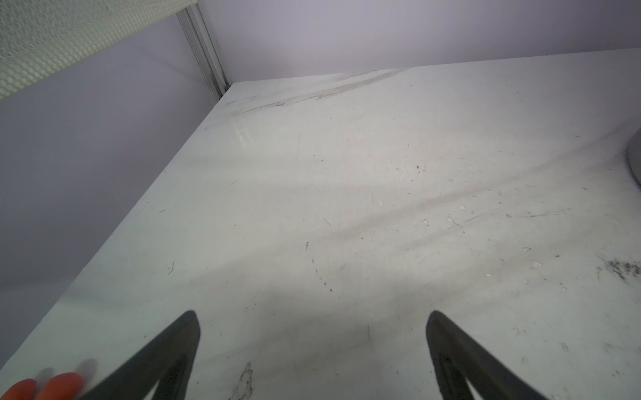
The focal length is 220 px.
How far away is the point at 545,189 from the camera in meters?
0.183

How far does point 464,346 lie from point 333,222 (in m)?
0.128

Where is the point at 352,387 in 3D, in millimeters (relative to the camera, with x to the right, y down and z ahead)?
(21, 99, 124)

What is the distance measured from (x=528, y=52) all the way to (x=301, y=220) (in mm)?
422

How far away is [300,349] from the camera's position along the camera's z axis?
139mm

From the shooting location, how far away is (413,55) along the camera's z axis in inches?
14.45

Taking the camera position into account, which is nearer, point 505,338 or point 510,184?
point 505,338

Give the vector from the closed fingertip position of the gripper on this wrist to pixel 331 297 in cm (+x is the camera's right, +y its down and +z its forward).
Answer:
(1.3, 1.5, 6.2)

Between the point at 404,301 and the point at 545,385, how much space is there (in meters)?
0.071

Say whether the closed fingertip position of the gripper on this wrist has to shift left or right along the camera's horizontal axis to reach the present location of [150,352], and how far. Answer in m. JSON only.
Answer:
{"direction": "left", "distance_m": 0.050}

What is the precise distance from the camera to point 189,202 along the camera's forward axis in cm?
23.9

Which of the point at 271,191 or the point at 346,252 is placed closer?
the point at 346,252

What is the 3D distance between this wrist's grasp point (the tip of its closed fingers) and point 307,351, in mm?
58

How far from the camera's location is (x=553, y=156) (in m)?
0.203

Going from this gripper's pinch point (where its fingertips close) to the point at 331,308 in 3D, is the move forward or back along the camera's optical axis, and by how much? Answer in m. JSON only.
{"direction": "forward", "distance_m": 0.057}

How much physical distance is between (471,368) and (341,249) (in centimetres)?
11.2

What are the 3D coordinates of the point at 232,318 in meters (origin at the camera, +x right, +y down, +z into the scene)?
(-0.057, 0.080, 0.158)

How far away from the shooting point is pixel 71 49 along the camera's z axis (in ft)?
0.406

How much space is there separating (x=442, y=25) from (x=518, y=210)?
29.5cm

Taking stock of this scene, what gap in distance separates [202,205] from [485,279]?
0.248 m

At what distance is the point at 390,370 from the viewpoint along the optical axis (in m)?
0.126

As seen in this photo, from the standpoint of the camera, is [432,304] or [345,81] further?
[345,81]

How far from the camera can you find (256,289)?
0.168 m

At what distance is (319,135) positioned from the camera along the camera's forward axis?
279mm

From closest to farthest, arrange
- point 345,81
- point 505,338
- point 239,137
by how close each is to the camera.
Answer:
point 505,338, point 239,137, point 345,81

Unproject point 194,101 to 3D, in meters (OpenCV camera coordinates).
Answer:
(-0.211, -0.156, 0.397)

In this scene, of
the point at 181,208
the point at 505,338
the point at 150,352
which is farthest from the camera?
the point at 181,208
